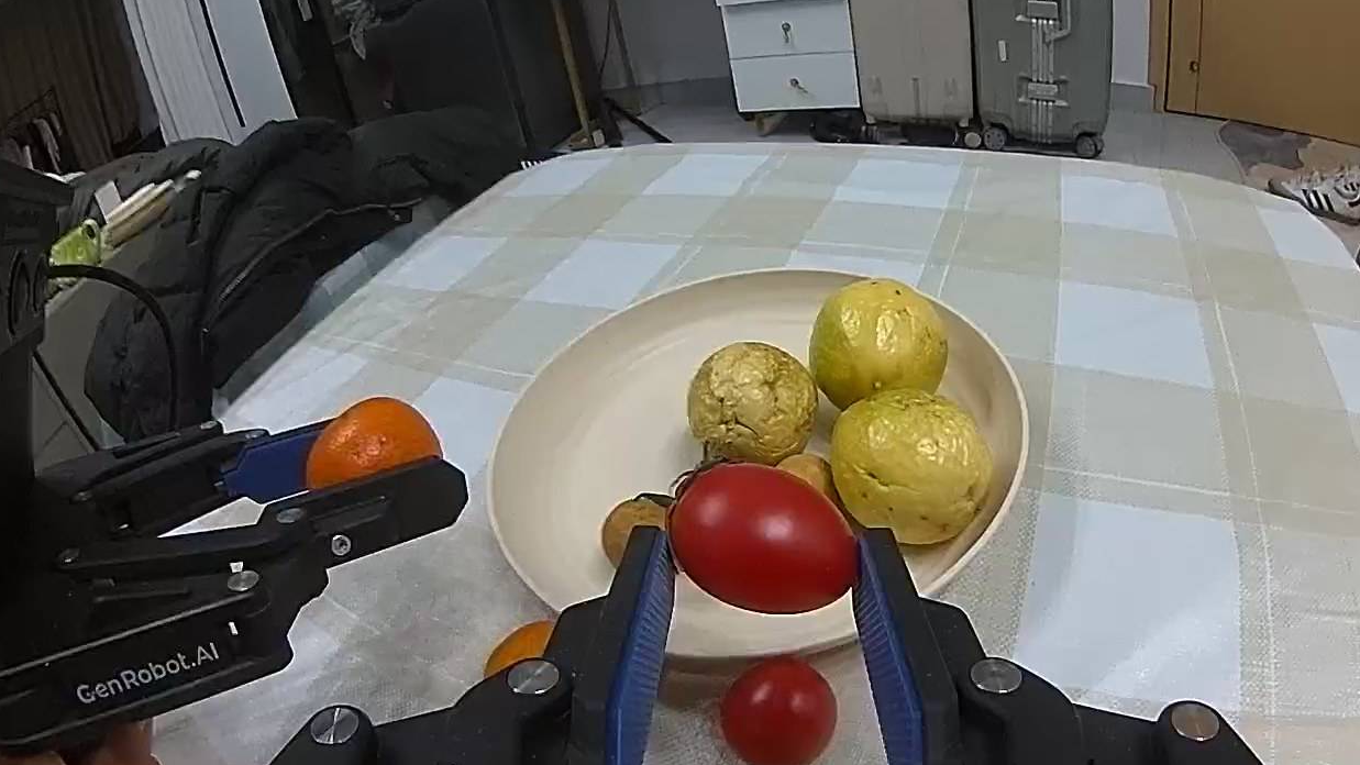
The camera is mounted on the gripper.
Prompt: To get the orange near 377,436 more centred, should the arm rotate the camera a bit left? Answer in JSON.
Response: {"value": "yes"}

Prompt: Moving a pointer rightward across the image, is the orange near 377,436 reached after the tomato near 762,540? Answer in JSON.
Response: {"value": "no"}

